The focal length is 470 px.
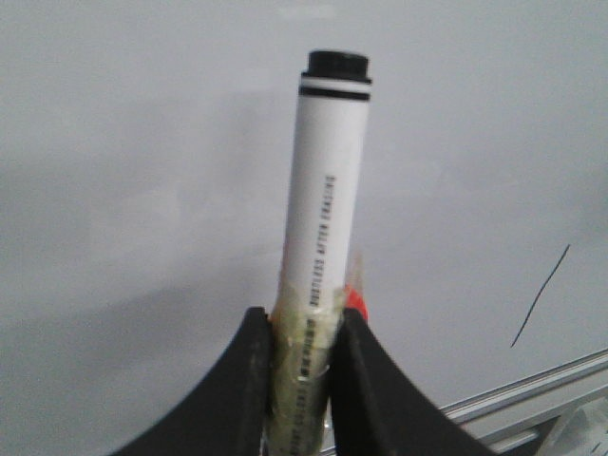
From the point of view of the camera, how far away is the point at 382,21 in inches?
5.39

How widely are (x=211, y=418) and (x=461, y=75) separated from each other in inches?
5.30

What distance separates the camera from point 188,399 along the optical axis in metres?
0.07

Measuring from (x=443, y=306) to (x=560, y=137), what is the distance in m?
0.09

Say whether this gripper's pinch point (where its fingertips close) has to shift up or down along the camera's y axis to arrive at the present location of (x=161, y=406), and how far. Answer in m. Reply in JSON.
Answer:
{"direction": "down", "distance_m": 0.048}

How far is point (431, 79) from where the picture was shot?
6.09 inches

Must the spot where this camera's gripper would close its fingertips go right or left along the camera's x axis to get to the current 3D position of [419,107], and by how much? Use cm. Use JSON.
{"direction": "right", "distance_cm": 3.9}

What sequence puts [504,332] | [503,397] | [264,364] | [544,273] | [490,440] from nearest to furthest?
[264,364] < [544,273] < [504,332] < [503,397] < [490,440]

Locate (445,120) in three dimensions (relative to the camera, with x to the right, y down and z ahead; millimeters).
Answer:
(50, -32, 167)

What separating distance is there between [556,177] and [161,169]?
16.9cm

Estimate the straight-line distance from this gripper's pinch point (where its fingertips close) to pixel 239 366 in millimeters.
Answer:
34

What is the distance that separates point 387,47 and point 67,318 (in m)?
0.13

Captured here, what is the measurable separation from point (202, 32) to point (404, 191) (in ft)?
0.31

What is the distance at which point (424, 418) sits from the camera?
0.233 feet

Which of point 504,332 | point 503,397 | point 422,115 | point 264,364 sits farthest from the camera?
point 503,397

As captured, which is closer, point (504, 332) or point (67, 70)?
point (67, 70)

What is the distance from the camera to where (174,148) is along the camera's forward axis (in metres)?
0.13

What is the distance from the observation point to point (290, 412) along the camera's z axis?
4.01 inches

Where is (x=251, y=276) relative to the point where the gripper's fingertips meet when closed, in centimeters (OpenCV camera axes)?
(-1.9, -0.8, 5.7)

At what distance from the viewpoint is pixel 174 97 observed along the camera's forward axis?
0.13 m

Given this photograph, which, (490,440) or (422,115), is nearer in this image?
(422,115)

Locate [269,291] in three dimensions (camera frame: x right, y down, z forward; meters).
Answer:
(-0.014, 0.032, 0.181)

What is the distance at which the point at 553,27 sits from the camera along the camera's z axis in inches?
6.37

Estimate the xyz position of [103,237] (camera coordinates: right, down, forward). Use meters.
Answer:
(-0.061, 0.009, 0.142)

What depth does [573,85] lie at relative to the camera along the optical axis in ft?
0.59

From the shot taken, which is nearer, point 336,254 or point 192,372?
point 336,254

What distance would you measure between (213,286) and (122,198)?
0.05m
